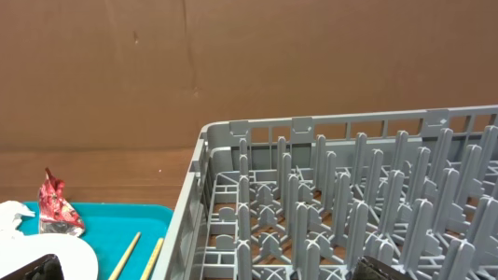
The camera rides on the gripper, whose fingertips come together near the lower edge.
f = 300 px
Query: what's the side-to-side gap from the fingers to the grey dish rack @ 269,213
Answer in centimetres.
Result: right by 7.7
Query: How far ahead of your fingertips is the grey dish rack @ 269,213, counting only the way the gripper faces? Answer in centimetres. Leave out the unit.
Result: 24.1
